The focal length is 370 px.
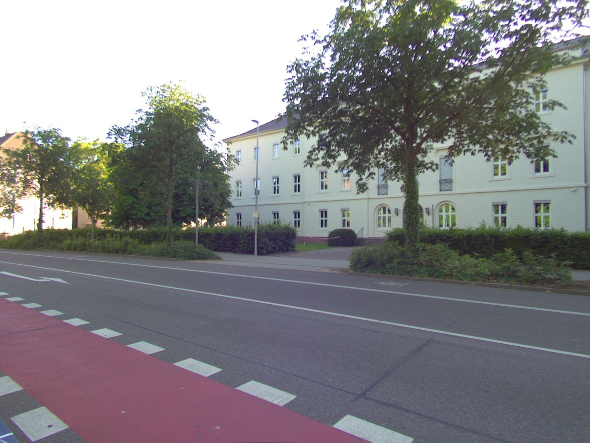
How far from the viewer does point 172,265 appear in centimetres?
1641

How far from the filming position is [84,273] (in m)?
12.3

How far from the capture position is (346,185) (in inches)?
1486

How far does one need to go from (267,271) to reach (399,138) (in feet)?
26.0

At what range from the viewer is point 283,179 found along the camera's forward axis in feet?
141

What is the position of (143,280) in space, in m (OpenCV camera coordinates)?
(-4.51, 1.70, 10.62)

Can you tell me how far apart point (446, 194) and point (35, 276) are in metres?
29.8

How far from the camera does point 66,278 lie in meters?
10.7

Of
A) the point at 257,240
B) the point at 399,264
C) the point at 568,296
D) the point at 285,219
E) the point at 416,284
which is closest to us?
the point at 568,296

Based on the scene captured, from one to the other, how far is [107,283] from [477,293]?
31.7ft

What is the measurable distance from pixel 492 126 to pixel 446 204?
20.6 m

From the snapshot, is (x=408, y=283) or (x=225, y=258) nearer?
(x=408, y=283)

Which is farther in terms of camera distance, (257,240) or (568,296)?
(257,240)

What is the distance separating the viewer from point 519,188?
28.9 m

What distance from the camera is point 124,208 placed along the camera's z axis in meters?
31.9

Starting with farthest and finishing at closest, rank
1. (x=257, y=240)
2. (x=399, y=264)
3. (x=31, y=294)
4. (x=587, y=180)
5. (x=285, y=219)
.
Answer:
(x=285, y=219)
(x=587, y=180)
(x=257, y=240)
(x=399, y=264)
(x=31, y=294)

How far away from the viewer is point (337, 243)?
3212 centimetres

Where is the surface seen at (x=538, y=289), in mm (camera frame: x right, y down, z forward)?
(6471, 1765, 10350)

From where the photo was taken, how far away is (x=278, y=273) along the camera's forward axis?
13406mm

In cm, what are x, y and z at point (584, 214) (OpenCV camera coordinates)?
(1966, -46, 2667)

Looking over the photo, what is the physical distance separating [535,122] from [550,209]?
19188 millimetres

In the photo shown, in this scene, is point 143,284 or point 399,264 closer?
point 143,284

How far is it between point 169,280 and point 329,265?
341 inches
